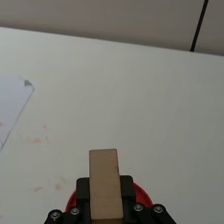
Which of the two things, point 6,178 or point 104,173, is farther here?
point 6,178

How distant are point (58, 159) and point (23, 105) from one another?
77mm

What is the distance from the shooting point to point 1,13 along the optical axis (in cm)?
37.5

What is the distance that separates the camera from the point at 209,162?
25.0 centimetres

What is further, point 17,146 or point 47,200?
point 17,146

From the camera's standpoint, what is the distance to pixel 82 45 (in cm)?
36.3

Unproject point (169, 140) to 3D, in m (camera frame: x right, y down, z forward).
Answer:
(0.054, 0.026, 0.266)

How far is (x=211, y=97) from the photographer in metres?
0.312

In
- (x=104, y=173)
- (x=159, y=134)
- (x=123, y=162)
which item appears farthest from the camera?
(x=159, y=134)

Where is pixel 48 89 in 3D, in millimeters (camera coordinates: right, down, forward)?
(-70, -24, 303)

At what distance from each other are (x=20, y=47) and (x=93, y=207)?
0.266 m

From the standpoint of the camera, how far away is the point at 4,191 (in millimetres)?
211

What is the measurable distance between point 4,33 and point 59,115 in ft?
0.558

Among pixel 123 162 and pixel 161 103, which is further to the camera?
pixel 161 103

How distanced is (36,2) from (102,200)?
0.974 ft

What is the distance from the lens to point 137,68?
339 millimetres

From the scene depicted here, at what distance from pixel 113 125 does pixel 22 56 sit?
0.503 ft

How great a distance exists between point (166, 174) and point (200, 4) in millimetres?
211

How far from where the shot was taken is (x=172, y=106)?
299 millimetres

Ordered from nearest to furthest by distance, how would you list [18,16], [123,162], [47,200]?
[47,200] → [123,162] → [18,16]

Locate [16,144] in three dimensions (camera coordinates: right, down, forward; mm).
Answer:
(-86, 30, 246)

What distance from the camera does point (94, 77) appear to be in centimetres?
32.2

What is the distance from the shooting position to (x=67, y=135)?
0.856 feet
